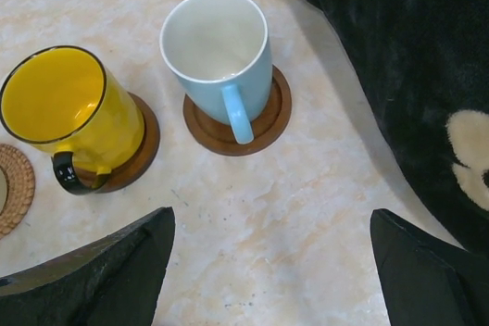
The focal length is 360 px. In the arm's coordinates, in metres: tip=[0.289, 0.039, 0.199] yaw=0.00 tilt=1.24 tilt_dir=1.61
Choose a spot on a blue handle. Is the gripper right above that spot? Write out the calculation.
Blue handle: at (236, 113)
Going straight down, the gripper lands at: (296, 264)
Offset right in the image: about -0.036 m
Offset up in the image: about 0.091 m
Image right, in the arm's axes = (cos(yaw), sin(yaw)) = (cos(0.00), sin(0.00)) = (1.000, 0.000)
Image up, in the arm's axes = (-sin(yaw), cos(yaw)) = (0.000, 1.000)
Move = offset right * image right + offset up * image up = -0.036 * (1.000, 0.000) + 0.091 * (0.000, 1.000) = (-0.036, 0.091) m
Target = tip + move = (0.289, 0.039) + (-0.036, 0.091) = (0.253, 0.130) m
Length of the move = sqrt((-0.036)^2 + 0.091^2) = 0.098 m
Lined up (within 0.02 m)? 0.098 >= 0.02, so no
